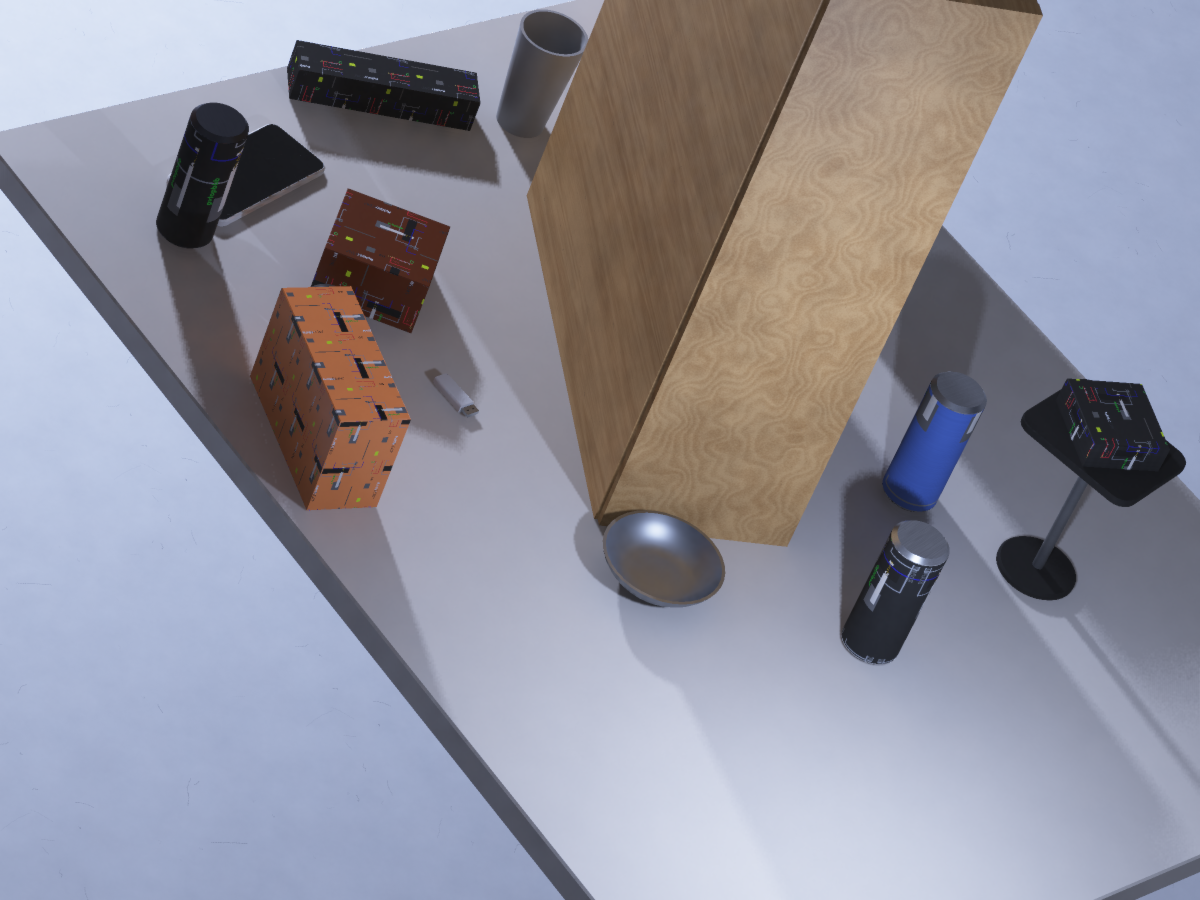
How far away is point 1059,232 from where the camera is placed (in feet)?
19.409

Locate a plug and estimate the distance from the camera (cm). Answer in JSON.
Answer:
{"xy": [455, 395], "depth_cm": 401.3}

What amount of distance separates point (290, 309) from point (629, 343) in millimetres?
296

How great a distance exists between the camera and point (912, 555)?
385.7 centimetres

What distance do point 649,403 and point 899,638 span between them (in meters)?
0.300

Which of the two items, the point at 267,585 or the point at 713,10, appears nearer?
the point at 713,10

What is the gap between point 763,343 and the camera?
3.835 metres

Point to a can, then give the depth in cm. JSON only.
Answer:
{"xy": [895, 592], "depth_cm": 388.2}

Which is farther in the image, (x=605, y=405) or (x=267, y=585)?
(x=267, y=585)

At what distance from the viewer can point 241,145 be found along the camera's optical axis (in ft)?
13.078

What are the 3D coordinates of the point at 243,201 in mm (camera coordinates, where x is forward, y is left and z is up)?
(4114, 323, 225)

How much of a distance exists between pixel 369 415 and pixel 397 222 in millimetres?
323

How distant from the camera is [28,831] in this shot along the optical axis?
15.213 ft

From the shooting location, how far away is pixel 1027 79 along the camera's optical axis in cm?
614.1

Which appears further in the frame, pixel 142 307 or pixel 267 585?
pixel 267 585

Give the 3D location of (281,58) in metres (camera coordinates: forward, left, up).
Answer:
(5.671, 0.397, 0.488)

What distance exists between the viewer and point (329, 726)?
4.874 metres

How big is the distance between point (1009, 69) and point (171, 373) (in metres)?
0.791

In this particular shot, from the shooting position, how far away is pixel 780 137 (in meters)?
3.670
